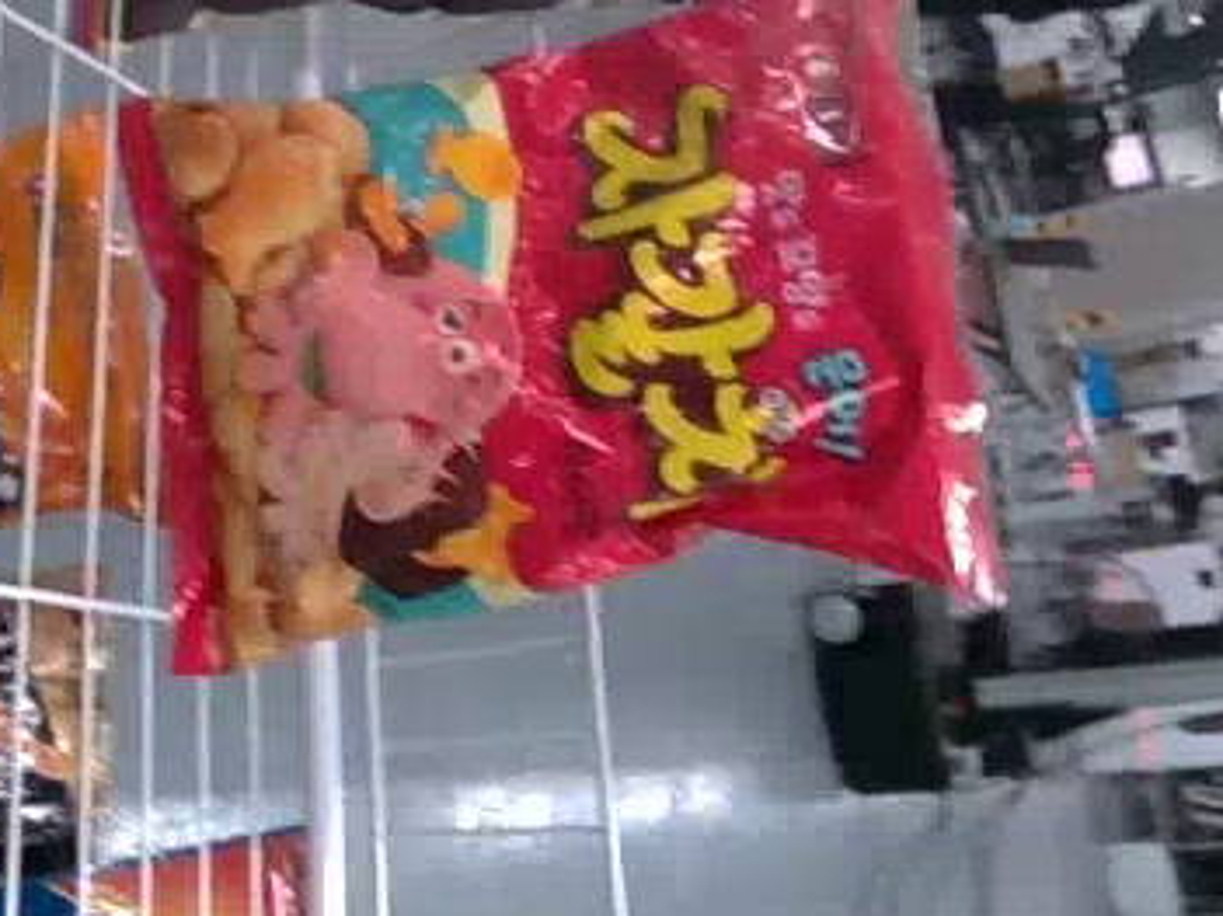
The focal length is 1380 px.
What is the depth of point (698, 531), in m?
0.38
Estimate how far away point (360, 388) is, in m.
0.37
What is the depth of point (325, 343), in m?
0.38
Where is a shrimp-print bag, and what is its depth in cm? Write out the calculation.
Location: (531, 322)
Endpoints: (163, 366), (953, 279)
Size in pixels = sqrt((953 - 163)**2 + (366 - 279)**2) = 795 px
True size ~ 22.1 cm
Depth = focal length * true size / size in pixels = 1380 * 22.1 / 795 = 38.4 cm
